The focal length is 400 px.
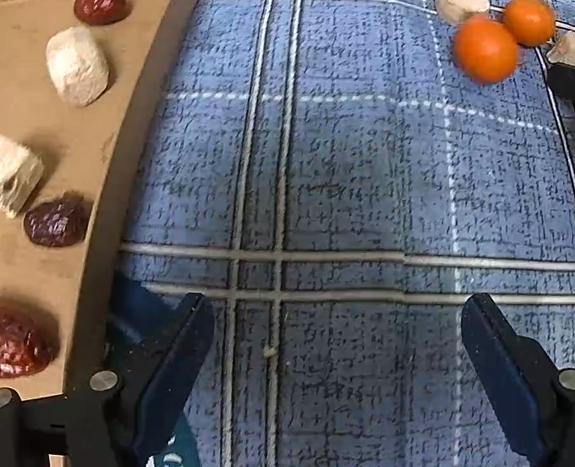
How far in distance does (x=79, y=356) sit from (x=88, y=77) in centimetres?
11.5

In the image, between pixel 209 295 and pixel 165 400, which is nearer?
pixel 165 400

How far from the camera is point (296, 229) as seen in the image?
0.15 m

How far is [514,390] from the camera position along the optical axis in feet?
0.23

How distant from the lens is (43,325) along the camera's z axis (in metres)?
0.13

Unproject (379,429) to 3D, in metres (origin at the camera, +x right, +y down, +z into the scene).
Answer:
(0.030, 0.069, 0.125)

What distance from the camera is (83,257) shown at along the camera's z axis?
10.8cm

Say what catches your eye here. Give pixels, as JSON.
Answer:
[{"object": "cardboard tray", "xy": [147, 28]}]

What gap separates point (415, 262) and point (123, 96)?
0.478 feet

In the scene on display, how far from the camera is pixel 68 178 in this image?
0.15 metres

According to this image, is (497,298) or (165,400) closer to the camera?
(165,400)

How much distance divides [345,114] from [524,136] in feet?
0.29

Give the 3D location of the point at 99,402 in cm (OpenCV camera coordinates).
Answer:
(-3.9, 3.5, 7.1)

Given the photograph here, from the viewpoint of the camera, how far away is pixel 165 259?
145 mm

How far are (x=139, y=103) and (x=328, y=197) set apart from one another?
0.08 m

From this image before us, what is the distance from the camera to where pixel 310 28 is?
175 millimetres

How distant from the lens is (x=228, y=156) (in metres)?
0.16
